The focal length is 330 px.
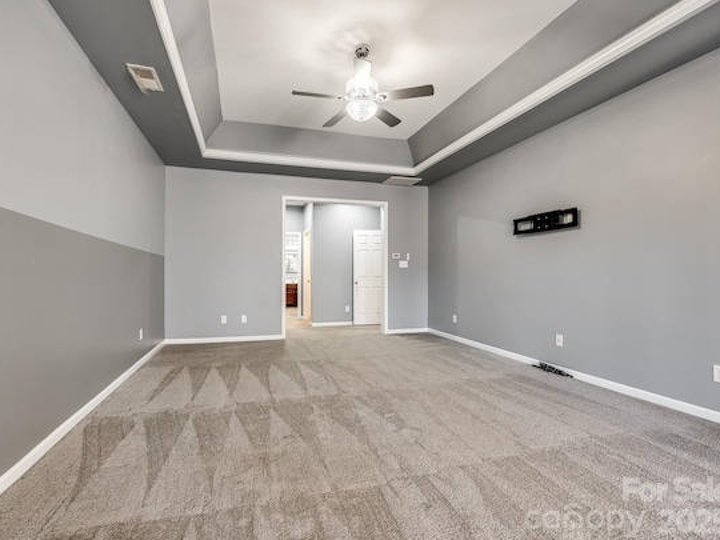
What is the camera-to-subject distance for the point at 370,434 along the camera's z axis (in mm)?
2176

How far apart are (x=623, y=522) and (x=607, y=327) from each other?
216 cm

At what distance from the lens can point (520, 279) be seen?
13.7 feet

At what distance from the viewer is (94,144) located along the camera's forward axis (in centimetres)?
238

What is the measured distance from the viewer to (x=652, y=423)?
8.25 ft

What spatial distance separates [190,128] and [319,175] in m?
2.12

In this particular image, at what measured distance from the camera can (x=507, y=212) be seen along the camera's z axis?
14.3ft

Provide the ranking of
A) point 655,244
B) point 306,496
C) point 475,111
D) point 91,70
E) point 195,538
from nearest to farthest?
point 195,538, point 306,496, point 91,70, point 655,244, point 475,111

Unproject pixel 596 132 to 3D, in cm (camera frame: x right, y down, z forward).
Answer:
(222, -130, 333)

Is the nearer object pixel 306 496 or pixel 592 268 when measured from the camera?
pixel 306 496

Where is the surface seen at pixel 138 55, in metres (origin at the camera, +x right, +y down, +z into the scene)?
(-1.61, -1.54, 2.23)

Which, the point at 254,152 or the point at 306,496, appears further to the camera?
the point at 254,152

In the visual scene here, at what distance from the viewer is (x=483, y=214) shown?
15.7 feet

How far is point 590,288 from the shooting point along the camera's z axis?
341cm

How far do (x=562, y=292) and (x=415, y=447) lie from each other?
8.42 ft

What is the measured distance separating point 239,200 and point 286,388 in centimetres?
324

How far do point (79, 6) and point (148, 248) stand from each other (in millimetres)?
2570

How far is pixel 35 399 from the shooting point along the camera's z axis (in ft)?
5.56

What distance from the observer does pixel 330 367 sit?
3652 mm

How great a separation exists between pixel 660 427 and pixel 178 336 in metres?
5.30

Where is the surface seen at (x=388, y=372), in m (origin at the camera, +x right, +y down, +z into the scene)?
(0.28, 1.10, 3.53)

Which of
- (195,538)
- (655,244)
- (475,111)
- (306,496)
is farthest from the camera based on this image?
(475,111)

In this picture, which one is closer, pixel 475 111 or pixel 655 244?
pixel 655 244
